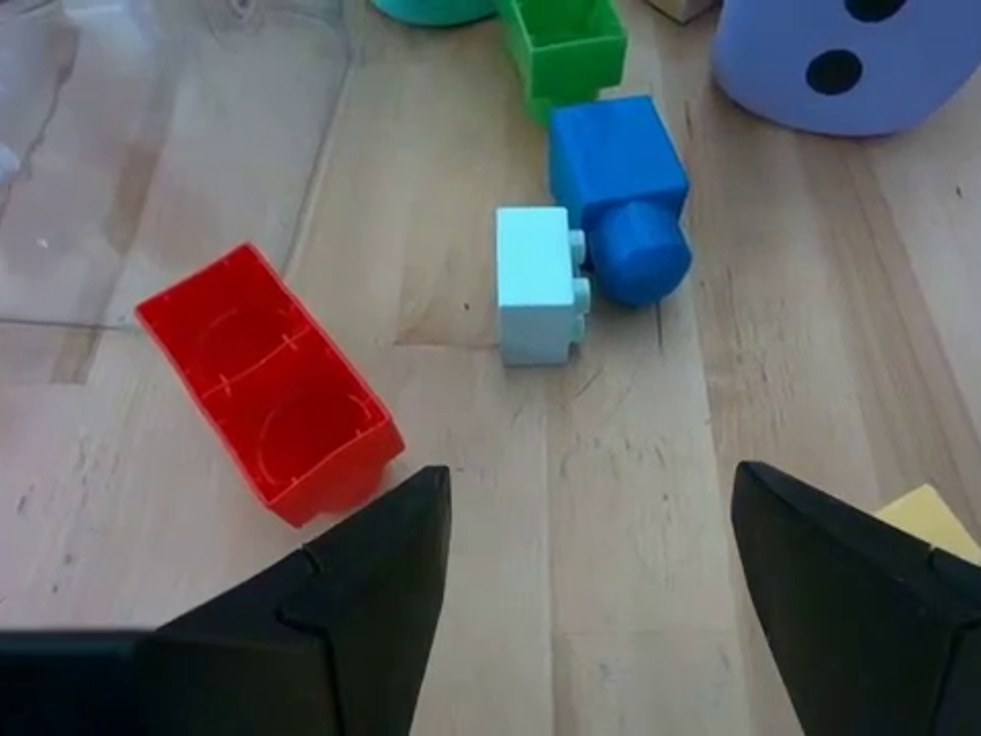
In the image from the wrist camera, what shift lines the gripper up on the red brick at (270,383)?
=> left by 7.1 centimetres, up by 0.2 centimetres
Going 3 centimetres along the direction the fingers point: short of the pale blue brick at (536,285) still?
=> yes
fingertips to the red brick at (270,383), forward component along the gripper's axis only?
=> 4.5 centimetres
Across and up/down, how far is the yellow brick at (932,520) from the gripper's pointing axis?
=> right by 7.5 centimetres, down by 2.2 centimetres
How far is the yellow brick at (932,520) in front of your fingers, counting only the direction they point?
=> 2.6 centimetres
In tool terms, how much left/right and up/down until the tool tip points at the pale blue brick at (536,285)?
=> left by 1.1 centimetres, up by 2.0 centimetres
